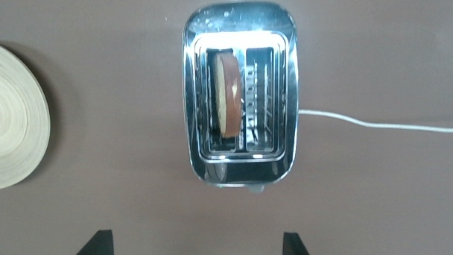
(1) fingertips—the toaster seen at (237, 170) distance?
Solution: It's 0.245 m.
